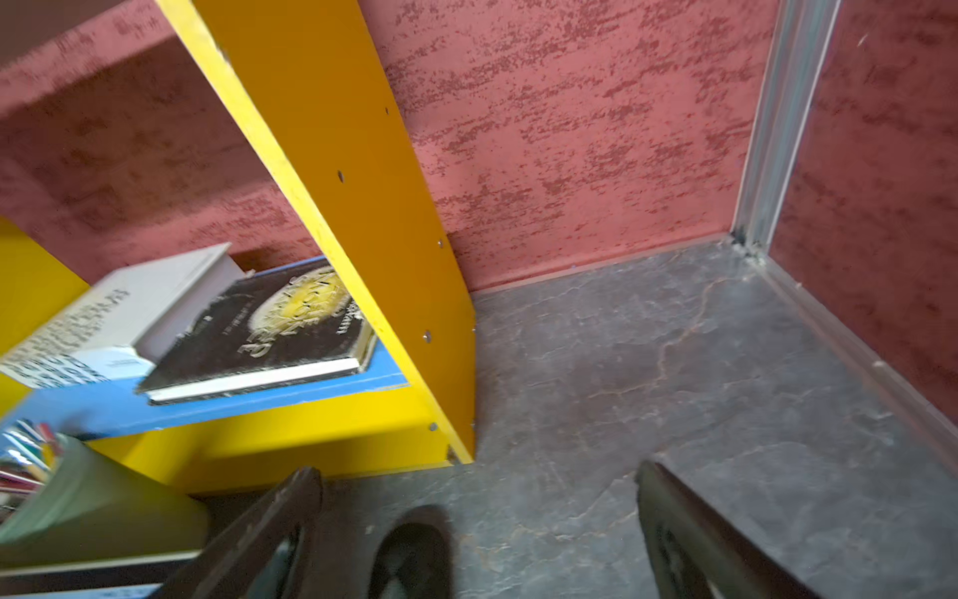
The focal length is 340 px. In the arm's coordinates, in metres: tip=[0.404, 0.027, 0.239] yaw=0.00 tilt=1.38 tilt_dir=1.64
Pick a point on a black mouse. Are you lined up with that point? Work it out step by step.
Black mouse: pixel (409, 555)
Where the gripper would land if lowered vertically: below the picture
Gap right in the picture ≈ -0.113 m
Gap up in the picture ≈ 0.042 m
Picture right, in the arm's axes = (cos(yaw), sin(yaw)) = (cos(0.00), sin(0.00)) = (1.000, 0.000)
Picture up, in the arm's axes = (-sin(yaw), cos(yaw)) = (0.000, 1.000)
Move = gap right * picture right + gap up * picture up = -0.113 * (1.000, 0.000) + 0.042 * (0.000, 1.000) = (-0.113, 0.042) m
New position = tip + move = (0.404, 0.027) + (-0.113, 0.042) = (0.291, 0.069) m
Length of the move = sqrt((-0.113)^2 + 0.042^2) = 0.121 m
Lined up (within 0.02 m)? 0.121 >= 0.02, so no
